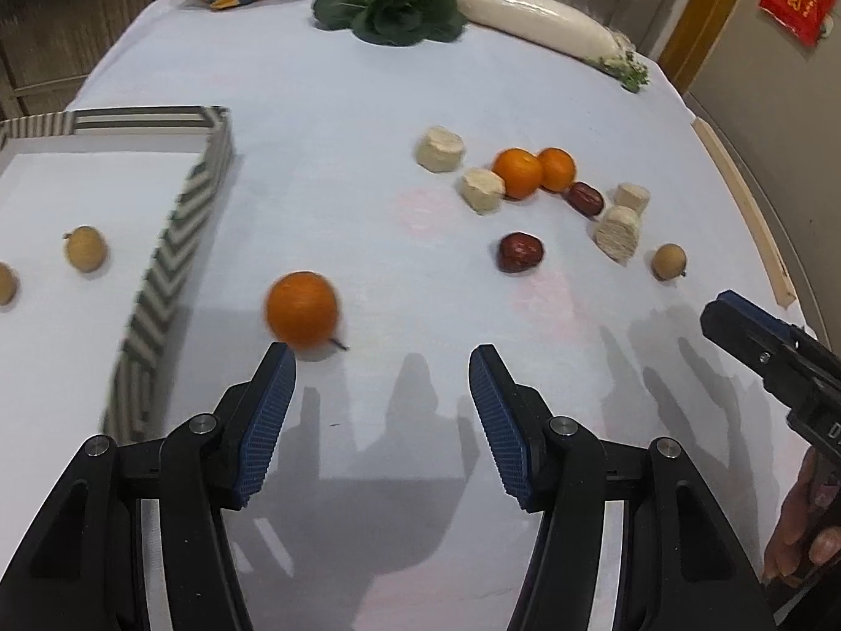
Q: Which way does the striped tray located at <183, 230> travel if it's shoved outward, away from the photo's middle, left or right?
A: Left
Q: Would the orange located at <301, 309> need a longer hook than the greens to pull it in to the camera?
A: No
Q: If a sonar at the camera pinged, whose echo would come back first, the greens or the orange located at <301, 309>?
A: The orange
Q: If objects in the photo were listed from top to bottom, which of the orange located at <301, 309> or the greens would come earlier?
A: The greens
